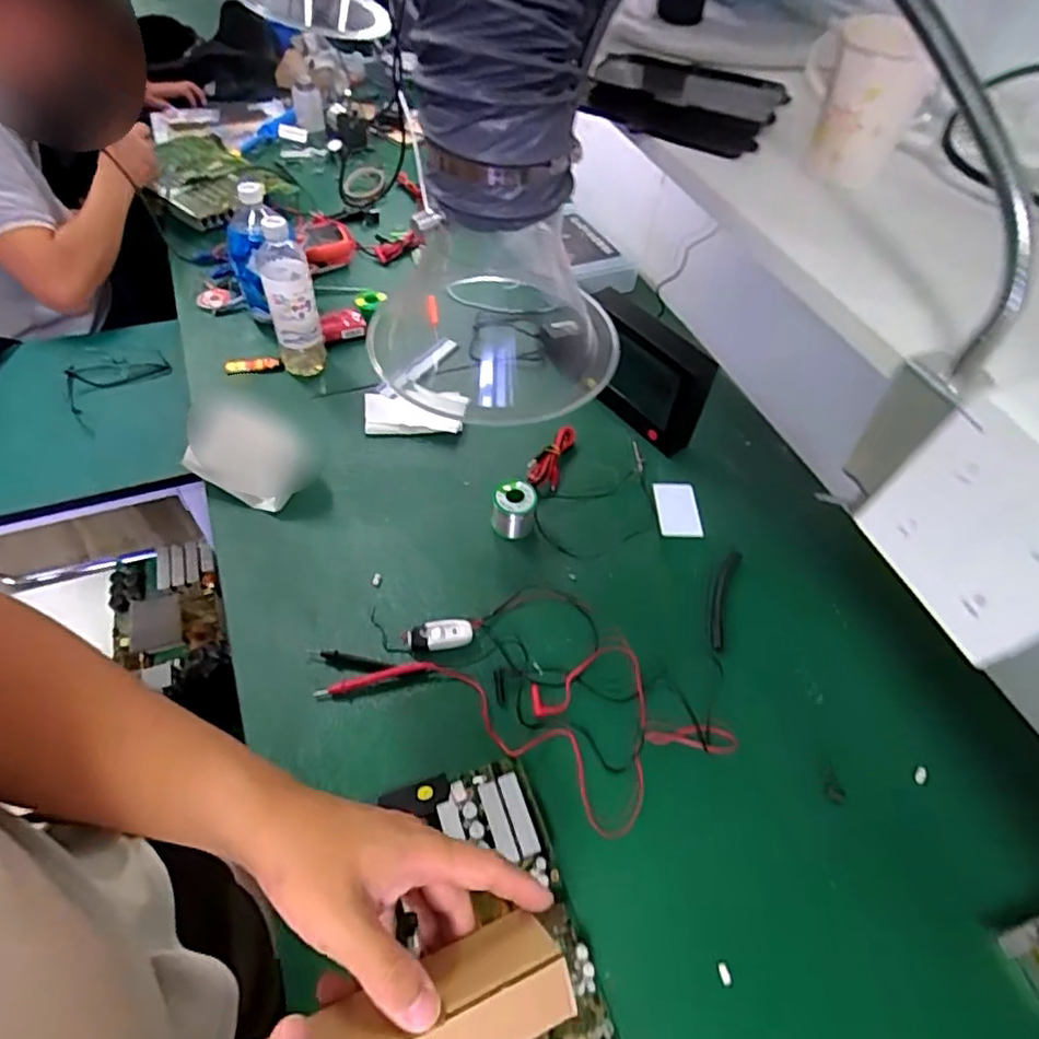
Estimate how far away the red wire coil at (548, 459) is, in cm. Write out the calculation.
Opposite edges: (565, 425), (539, 491)
Actual size: about 9.8 cm
Size in the image = sqrt((565 - 539)^2 + (491 - 425)^2) = 71 px
Focal length: about 640 px
Depth = focal length * actual size / size in the image = 640 * 9.8 / 71 = 88.3 cm
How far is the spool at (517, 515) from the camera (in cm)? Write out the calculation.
Opposite edges: (514, 481), (514, 541)
Actual size: about 7.6 cm
Size in the image = 541 - 481 = 60 px
Depth = focal length * actual size / size in the image = 640 * 7.6 / 60 = 81.1 cm
